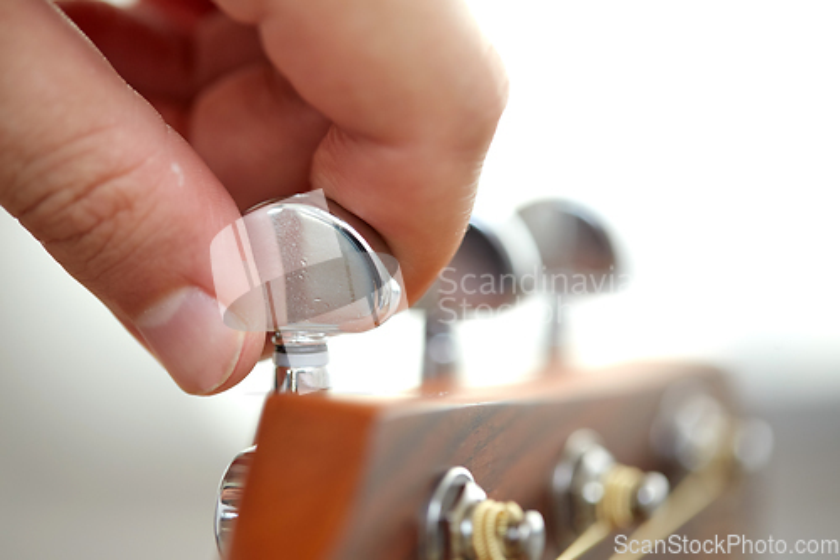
[request] distance from camera to the tuner post near (600,490), in cm? Digits only.
[reply] 17.4
[request] Camera-to-guitar tuning peg near (298,300) range, in cm? Digits only.
[reply] 13.8
[request] Tell me the distance between the camera and the point at (484,443). Use cm. Digits only.
[reply] 15.2
[request] Please identify which of the point at (143,212) and the point at (252,51) is nearest the camera.
[reply] point at (143,212)
[request] How far is the point at (267,231) from where the picture was taken, in cm? Digits only.
[reply] 13.7
